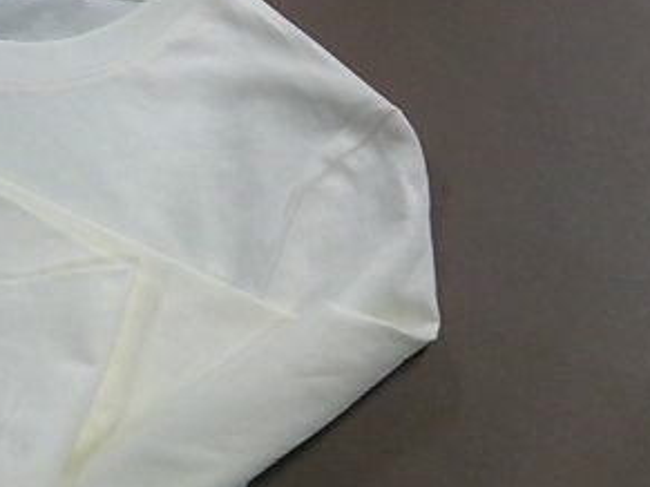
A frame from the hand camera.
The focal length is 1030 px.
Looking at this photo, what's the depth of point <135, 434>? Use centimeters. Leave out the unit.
41.9
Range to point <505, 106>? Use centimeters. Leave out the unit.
46.3
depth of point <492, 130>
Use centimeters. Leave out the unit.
45.9
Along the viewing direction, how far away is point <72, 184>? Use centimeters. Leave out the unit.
46.3
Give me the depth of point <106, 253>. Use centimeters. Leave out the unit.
45.1
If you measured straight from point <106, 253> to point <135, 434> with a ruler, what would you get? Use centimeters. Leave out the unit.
8.2
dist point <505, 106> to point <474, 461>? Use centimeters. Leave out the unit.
15.8
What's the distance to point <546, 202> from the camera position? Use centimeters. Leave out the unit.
44.7
